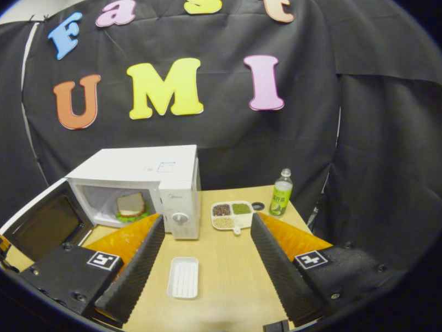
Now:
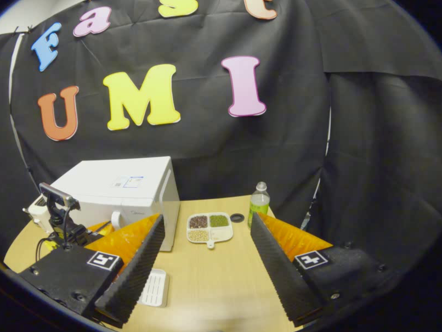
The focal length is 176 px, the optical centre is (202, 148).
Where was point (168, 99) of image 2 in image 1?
[192, 91]
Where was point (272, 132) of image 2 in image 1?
[288, 127]
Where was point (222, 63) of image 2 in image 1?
[244, 60]
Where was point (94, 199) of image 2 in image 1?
[124, 184]
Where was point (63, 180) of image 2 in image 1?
[83, 166]
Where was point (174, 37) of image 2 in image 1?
[198, 33]
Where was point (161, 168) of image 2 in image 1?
[191, 154]
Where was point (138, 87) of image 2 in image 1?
[163, 78]
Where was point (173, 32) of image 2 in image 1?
[197, 28]
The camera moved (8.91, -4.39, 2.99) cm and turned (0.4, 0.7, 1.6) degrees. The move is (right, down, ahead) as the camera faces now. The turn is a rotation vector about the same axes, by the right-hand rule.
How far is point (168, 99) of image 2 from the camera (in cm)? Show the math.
In image 1: (192, 91)
Lens distortion: too large to triangulate
Depth ≈ 74.4 cm
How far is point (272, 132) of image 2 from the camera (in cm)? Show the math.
In image 1: (288, 127)
Lens distortion: too large to triangulate
Depth ≈ 77.3 cm
